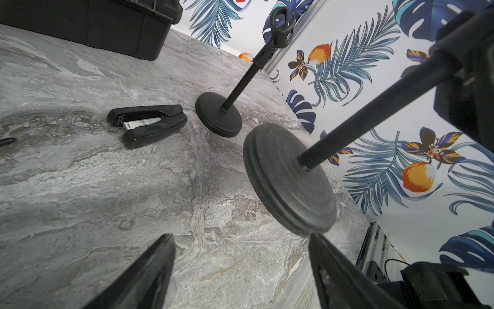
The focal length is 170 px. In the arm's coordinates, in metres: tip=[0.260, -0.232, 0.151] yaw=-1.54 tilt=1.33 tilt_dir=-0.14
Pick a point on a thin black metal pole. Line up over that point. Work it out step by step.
Thin black metal pole: pixel (441, 66)
Spot straight below the gripper: (163, 286)
Offset right in the picture ≈ 0.057 m
Offset up in the picture ≈ 0.068 m
Picture right, in the arm's axes = (cos(yaw), sin(yaw)) = (cos(-1.54), sin(-1.54)) = (0.031, -1.000)
Picture up, in the arm's axes = (-sin(yaw), cos(yaw)) = (1.000, 0.031)
Move = offset right · picture right + offset up · picture up = 0.057 · (0.031, -1.000) + 0.068 · (1.000, 0.031) = (0.070, -0.055) m
Target = tip + move = (0.260, -0.232) + (0.070, -0.055) = (0.330, -0.287) m
Length of the move = √(0.070² + (-0.055)²) = 0.089 m
Lined up already (within 0.02 m)? 0.089 ≥ 0.02, so no
